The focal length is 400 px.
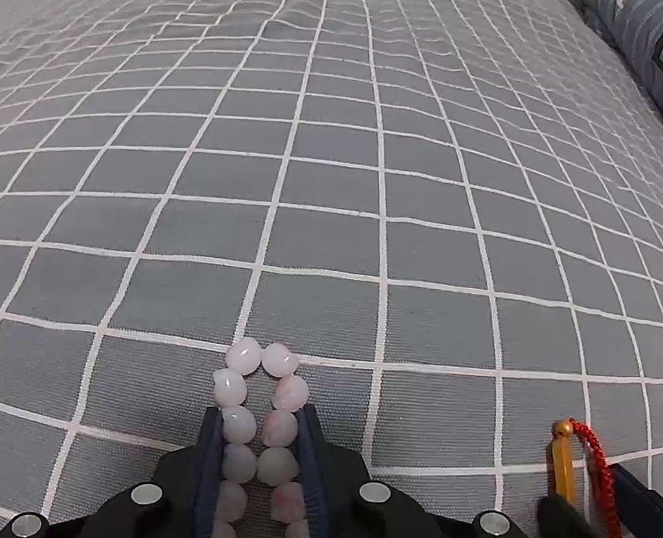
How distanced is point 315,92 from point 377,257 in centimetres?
14.3

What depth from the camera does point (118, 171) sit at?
174 millimetres

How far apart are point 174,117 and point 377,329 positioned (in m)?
0.17

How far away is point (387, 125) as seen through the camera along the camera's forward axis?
234mm

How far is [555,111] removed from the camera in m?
0.33

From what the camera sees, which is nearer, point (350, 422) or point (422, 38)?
point (350, 422)

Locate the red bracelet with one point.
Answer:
(596, 457)

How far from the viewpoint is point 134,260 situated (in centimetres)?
14.3

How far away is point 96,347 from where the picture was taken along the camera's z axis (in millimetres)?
118

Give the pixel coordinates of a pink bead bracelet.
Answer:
(238, 388)

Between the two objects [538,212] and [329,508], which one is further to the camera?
[538,212]

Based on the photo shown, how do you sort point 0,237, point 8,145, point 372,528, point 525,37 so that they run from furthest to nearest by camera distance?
1. point 525,37
2. point 8,145
3. point 0,237
4. point 372,528

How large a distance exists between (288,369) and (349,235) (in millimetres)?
68

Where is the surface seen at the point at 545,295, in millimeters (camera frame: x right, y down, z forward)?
(103, 9, 169)

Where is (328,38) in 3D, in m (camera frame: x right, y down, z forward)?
(0.007, -0.212, 0.320)

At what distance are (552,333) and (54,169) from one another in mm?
259

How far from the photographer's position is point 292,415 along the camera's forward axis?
11.2 cm

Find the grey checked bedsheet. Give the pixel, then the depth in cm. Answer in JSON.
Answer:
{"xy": [326, 161], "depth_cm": 19.9}

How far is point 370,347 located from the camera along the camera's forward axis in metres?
0.14

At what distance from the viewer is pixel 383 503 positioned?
0.07 metres
